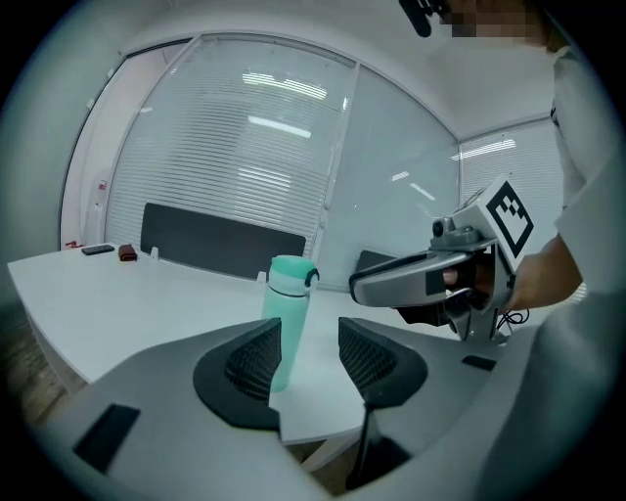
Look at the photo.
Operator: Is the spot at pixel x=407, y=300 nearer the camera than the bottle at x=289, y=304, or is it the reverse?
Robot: The spot at pixel x=407, y=300.
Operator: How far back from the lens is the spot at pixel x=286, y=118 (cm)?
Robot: Roughly 61.3cm from the viewpoint.
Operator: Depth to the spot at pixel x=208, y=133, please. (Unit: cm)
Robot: Around 52.7cm.
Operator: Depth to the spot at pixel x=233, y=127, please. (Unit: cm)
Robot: That's 55.6cm.
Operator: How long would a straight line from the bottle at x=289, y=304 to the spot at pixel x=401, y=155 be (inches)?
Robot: It's about 44.3in.
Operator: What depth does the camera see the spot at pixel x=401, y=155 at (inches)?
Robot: Approximately 31.6in.
